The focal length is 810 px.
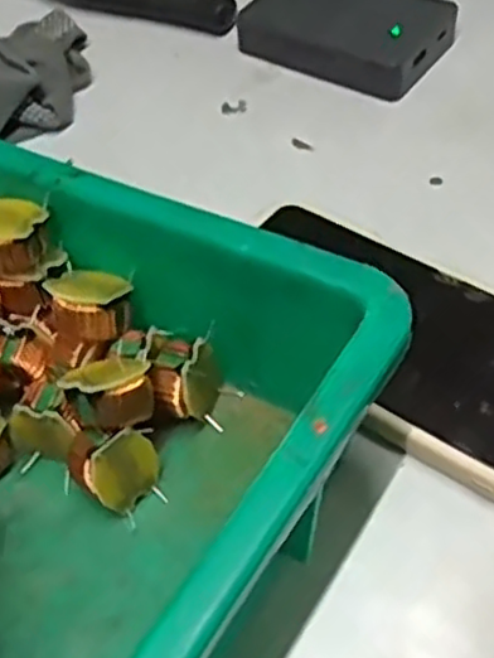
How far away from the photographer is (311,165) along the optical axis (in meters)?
0.41

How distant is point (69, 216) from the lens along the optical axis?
0.991 ft

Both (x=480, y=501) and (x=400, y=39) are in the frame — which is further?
(x=400, y=39)

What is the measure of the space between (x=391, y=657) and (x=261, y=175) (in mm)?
247

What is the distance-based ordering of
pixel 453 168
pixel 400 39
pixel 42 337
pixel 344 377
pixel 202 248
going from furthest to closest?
pixel 400 39 → pixel 453 168 → pixel 42 337 → pixel 202 248 → pixel 344 377

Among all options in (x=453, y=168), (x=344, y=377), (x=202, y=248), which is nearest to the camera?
(x=344, y=377)

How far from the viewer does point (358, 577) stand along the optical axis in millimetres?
270

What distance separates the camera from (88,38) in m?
0.50

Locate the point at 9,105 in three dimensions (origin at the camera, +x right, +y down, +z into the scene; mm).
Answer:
(-123, -116, 424)

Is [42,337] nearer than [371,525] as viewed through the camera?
No

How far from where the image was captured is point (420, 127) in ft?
1.37

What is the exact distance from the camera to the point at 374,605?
0.862 feet

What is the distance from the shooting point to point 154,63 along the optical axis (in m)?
0.48

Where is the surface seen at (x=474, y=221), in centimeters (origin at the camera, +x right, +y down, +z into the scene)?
(10.3, -4.9, 37.7)

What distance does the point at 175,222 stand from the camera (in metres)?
0.28

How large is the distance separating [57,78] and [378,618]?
1.106 feet

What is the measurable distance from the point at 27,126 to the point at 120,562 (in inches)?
10.18

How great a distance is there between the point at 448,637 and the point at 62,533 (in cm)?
13.7

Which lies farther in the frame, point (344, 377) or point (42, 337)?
point (42, 337)

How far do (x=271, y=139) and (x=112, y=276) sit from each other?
15.8cm

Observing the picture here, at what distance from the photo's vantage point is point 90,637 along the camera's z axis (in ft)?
0.86

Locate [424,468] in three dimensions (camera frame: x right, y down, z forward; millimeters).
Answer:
(64, 50, 294)

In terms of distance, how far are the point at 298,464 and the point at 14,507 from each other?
137 millimetres
